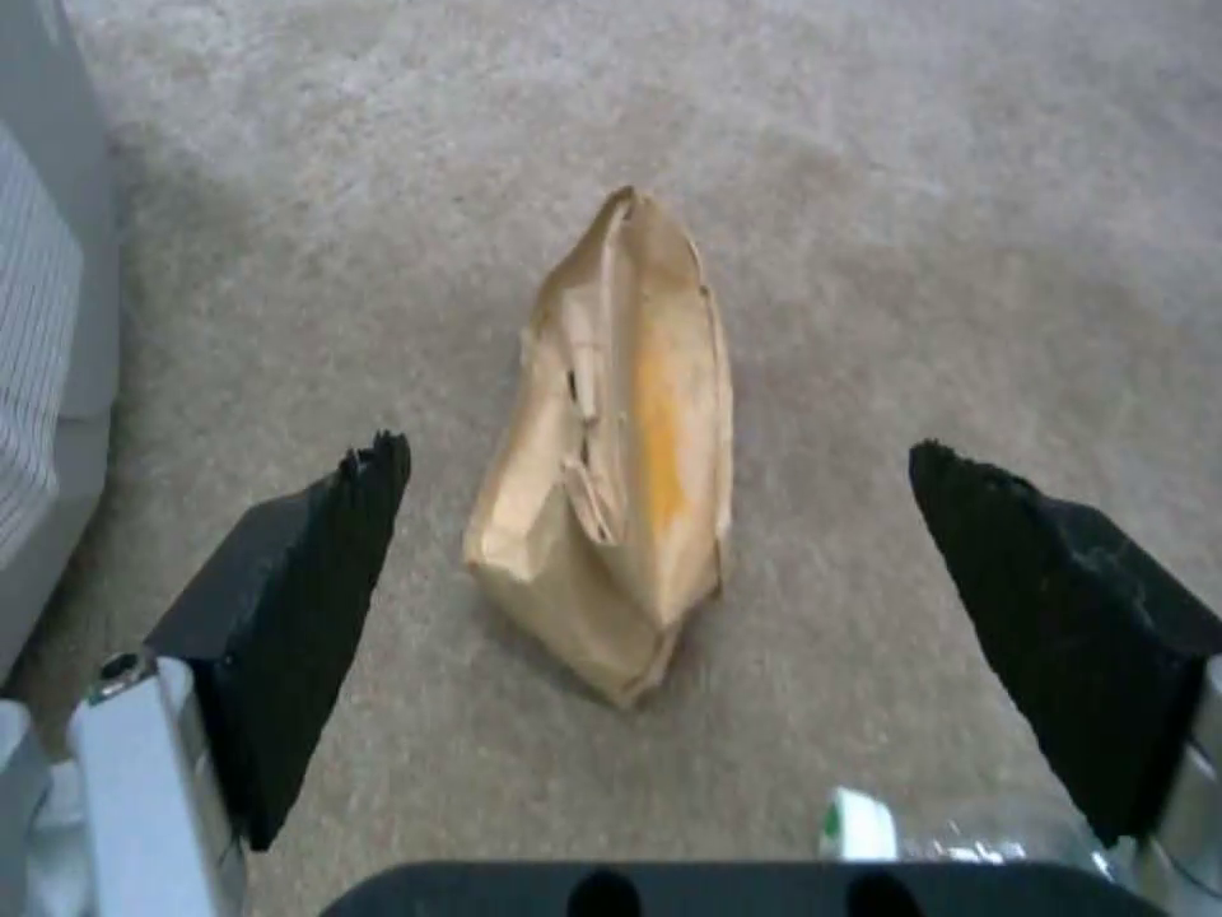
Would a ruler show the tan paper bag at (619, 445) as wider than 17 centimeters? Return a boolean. False
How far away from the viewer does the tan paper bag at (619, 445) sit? I'd estimate 23.0 centimeters.
